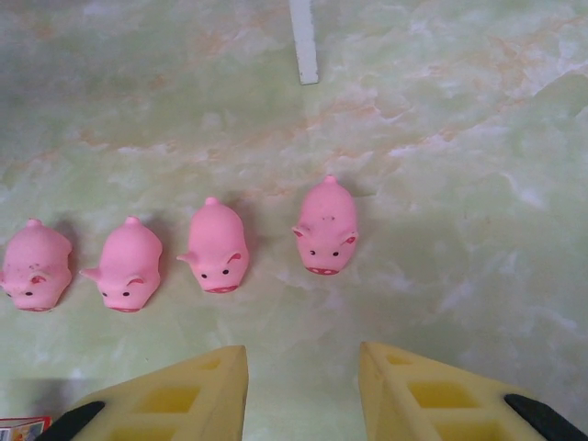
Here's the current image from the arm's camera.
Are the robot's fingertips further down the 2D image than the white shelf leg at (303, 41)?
yes
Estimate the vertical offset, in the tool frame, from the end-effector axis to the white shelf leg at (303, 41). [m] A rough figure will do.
up 0.08 meters
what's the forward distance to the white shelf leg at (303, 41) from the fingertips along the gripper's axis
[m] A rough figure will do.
0.16 meters
